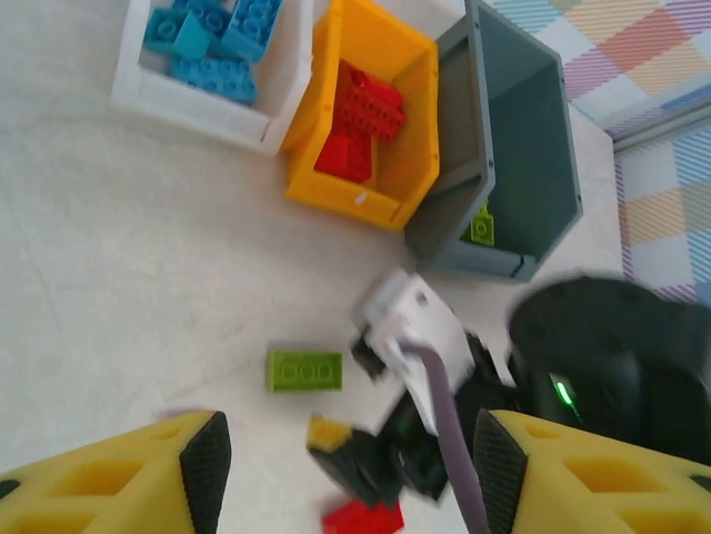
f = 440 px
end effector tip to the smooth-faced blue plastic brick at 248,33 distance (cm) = 33
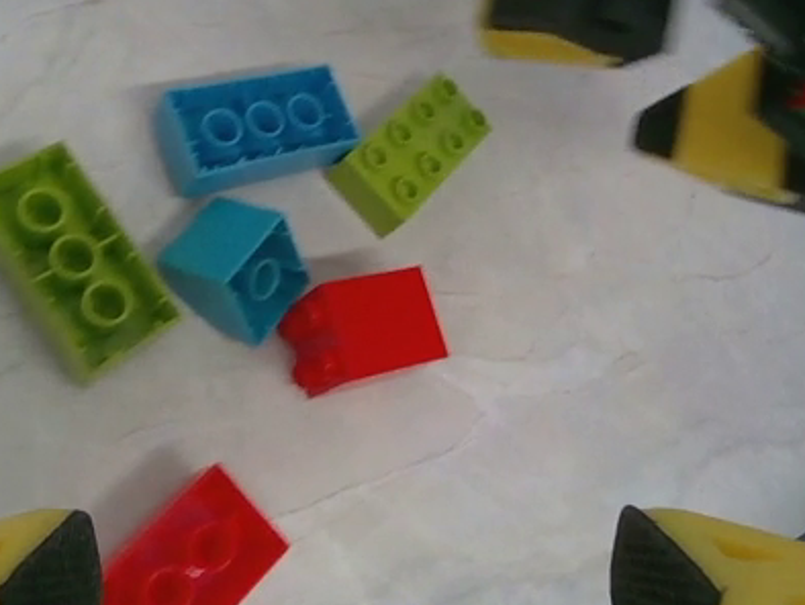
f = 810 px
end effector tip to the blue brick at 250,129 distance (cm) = 19
